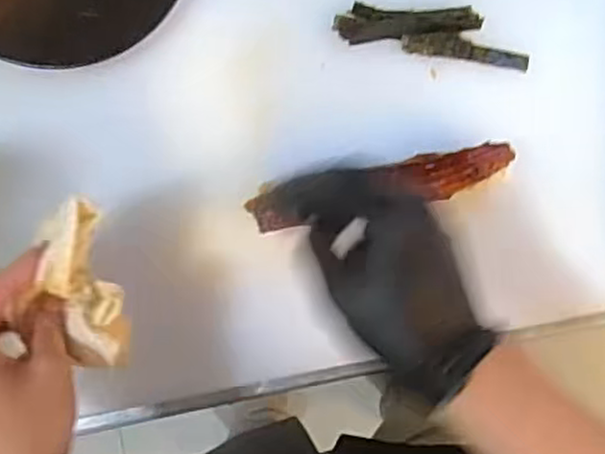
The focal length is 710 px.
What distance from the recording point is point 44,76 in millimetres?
532

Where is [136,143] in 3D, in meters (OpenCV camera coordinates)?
(-0.123, -0.064, 0.540)

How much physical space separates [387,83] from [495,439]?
0.294 m

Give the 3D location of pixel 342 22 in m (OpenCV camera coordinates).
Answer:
(0.031, -0.160, 0.540)

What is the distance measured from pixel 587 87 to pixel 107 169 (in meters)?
0.377

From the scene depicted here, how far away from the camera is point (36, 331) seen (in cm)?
43.7

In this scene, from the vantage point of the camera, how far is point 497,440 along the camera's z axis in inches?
13.93

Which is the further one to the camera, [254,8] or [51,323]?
[254,8]

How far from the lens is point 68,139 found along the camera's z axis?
21.08 inches

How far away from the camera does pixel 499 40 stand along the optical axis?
0.544 meters

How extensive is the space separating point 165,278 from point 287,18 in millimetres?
222

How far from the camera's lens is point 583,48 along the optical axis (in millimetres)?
537

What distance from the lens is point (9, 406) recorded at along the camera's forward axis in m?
0.403

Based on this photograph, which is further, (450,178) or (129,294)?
(129,294)

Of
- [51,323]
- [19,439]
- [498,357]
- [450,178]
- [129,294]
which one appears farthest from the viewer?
[129,294]

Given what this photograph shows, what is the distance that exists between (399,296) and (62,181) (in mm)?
289

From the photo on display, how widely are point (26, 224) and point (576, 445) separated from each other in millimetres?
400

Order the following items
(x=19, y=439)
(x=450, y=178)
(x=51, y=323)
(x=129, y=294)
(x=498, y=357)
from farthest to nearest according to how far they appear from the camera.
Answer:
1. (x=129, y=294)
2. (x=450, y=178)
3. (x=51, y=323)
4. (x=19, y=439)
5. (x=498, y=357)

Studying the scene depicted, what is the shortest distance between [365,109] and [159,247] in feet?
0.624

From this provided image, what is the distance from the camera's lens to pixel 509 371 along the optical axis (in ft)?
1.179

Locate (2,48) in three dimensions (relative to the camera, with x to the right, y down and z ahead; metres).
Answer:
(-0.218, -0.132, 0.528)

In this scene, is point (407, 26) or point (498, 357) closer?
point (498, 357)

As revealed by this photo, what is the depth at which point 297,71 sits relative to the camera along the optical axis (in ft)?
1.802
